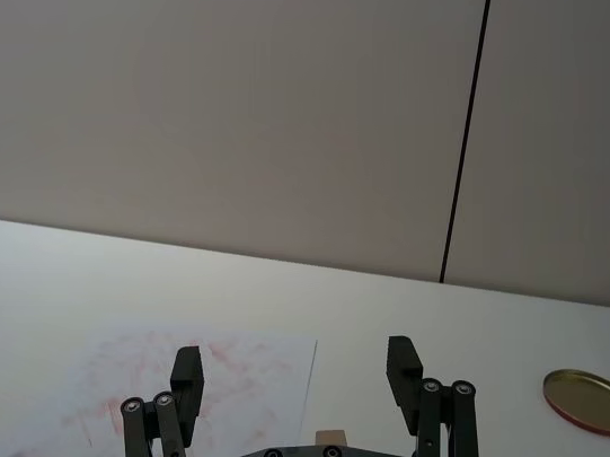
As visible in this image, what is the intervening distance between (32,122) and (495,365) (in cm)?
65.0

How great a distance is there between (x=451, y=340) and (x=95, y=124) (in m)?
0.517

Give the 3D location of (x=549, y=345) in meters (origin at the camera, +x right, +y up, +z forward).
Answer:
(0.232, -0.111, 0.423)

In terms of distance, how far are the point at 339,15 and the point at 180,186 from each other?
11.40 inches

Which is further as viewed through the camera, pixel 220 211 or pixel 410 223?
pixel 220 211

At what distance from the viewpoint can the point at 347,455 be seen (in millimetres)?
108

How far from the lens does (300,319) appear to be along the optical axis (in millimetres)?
450

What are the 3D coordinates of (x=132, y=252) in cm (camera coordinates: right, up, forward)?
(-22.9, -3.2, 57.8)

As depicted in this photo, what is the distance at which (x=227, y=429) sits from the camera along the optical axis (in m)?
0.316

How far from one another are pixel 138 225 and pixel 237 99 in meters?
0.233

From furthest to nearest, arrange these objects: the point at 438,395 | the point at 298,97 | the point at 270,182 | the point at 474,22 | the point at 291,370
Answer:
the point at 270,182, the point at 298,97, the point at 474,22, the point at 291,370, the point at 438,395

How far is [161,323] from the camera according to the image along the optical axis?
0.432m

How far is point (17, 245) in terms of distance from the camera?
1.922ft

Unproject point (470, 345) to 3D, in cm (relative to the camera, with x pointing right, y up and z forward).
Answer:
(15.6, -11.1, 42.0)

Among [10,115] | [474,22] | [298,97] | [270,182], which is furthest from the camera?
[10,115]

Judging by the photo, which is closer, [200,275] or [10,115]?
[200,275]

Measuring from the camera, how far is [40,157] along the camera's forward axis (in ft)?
2.038

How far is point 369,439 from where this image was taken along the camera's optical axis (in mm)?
315

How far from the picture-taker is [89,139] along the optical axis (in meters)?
0.598

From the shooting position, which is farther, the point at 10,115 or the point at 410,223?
the point at 10,115

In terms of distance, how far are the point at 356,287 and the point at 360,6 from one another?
0.310m

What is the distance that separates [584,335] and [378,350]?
0.210 m

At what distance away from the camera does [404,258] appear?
0.564 m
